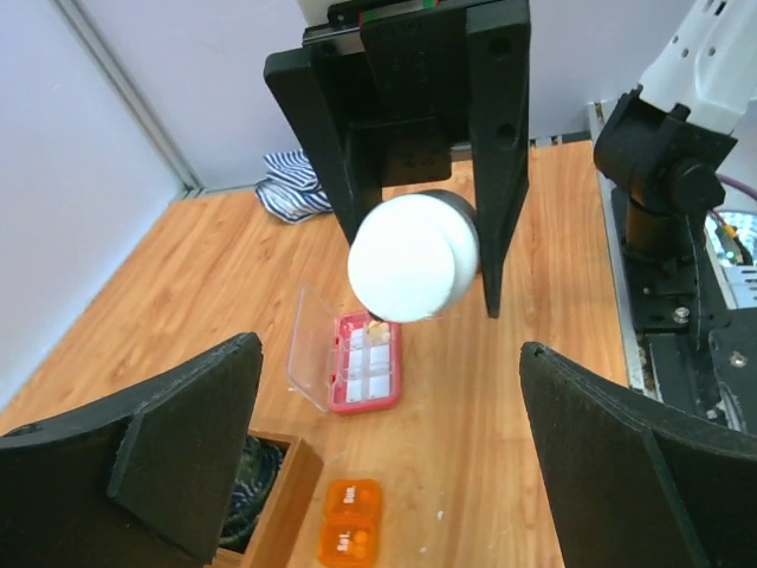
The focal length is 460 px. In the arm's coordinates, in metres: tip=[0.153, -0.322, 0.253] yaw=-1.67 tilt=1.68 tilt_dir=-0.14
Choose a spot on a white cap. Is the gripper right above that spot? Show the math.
White cap: pixel (414, 253)
Where the gripper would land: (499, 564)
Offset right in the picture ≈ 0.014 m (measured parallel to the ground, though from here the point appears left of the landing spot)
Offset up in the picture ≈ 0.028 m
Picture right, in the arm's axes = (cos(yaw), sin(yaw)) = (cos(-1.67), sin(-1.67)) = (-0.099, -0.995)
Picture up, in the arm's axes = (-sin(yaw), cos(yaw)) = (0.995, -0.099)
Move = offset right * picture right + offset up * picture up = 0.014 * (-0.099, -0.995) + 0.028 * (0.995, -0.099) = (0.026, -0.017) m
New position = tip + move = (0.153, -0.322) + (0.026, -0.017) = (0.179, -0.339) m
Length of the move = sqrt(0.026^2 + (-0.017)^2) = 0.031 m
Lined up (within 0.02 m)? 0.031 >= 0.02, so no
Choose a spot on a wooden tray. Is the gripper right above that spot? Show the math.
Wooden tray: pixel (269, 549)
Where the gripper would land: (499, 564)
Offset right in the picture ≈ -0.155 m
Offset up in the picture ≈ 0.010 m
Picture right, in the arm's axes = (cos(yaw), sin(yaw)) = (cos(-1.67), sin(-1.67)) = (-0.099, -0.995)
Picture up, in the arm's axes = (-sin(yaw), cos(yaw)) = (0.995, -0.099)
Move = offset right * picture right + offset up * picture up = -0.155 * (-0.099, -0.995) + 0.010 * (0.995, -0.099) = (0.025, 0.153) m
New position = tip + move = (0.153, -0.322) + (0.025, 0.153) = (0.178, -0.169) m
Length of the move = sqrt(0.025^2 + 0.153^2) = 0.155 m
Lined up (within 0.02 m)? 0.155 >= 0.02, so no
